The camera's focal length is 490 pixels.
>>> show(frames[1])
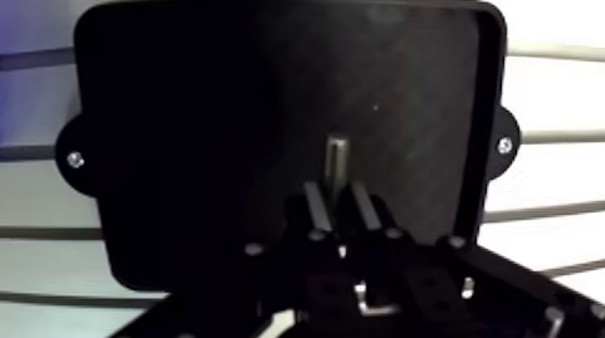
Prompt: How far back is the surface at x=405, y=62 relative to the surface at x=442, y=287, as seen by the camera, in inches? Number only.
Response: 4.5

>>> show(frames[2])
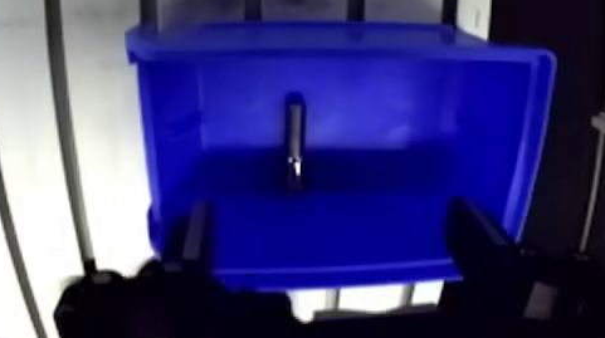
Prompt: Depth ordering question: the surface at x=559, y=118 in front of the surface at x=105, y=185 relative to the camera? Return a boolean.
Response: False

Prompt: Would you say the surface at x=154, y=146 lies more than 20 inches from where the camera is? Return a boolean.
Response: False

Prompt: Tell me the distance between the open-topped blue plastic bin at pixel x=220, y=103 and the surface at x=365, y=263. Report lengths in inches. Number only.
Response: 4.1

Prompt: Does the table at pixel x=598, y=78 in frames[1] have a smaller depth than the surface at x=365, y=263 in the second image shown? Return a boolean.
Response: False

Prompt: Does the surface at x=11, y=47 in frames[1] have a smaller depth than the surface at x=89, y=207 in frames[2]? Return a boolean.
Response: True

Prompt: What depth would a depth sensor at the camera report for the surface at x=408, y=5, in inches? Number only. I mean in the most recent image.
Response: 8.9

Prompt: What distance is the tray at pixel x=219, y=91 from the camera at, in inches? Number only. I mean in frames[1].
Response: 8.5

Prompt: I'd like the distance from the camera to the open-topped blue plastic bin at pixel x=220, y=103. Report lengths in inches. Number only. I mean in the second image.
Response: 9.2

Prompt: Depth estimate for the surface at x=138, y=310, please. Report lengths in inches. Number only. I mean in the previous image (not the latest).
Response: 10.7

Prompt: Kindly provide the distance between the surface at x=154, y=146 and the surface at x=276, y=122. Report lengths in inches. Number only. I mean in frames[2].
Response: 2.6

